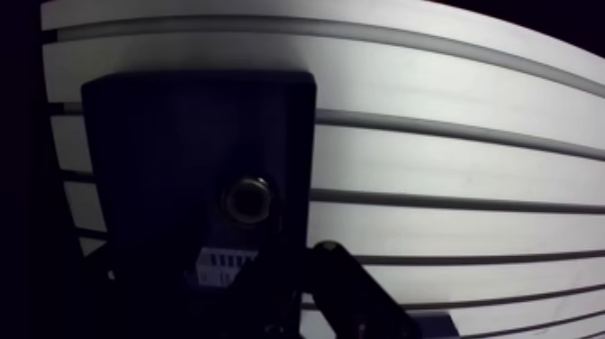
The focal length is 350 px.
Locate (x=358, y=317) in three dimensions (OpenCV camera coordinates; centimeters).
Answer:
(1.7, 4.1, 9.4)

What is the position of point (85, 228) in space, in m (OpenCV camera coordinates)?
(-0.166, 0.039, 0.231)

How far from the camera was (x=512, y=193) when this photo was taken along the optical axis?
0.21m

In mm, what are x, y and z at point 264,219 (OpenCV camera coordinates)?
(-21, 24, 204)

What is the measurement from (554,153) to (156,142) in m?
0.27

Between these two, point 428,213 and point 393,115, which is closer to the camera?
point 393,115

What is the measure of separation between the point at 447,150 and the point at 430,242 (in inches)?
2.74

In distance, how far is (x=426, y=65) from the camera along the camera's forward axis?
7.06 inches

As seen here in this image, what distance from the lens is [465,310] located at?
26.6 centimetres

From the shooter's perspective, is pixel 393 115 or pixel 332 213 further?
pixel 332 213

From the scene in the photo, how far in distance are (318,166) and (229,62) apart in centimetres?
8.0

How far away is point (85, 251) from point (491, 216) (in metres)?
0.32

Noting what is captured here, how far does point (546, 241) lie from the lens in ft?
0.77

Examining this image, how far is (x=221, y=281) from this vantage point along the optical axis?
9.39 inches

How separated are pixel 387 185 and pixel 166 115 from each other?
141 mm

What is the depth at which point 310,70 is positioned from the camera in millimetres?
183

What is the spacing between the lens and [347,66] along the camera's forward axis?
181 millimetres

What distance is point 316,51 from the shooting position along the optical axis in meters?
0.18

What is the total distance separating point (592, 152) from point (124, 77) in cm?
33.8

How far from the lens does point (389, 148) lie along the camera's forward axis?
201 mm
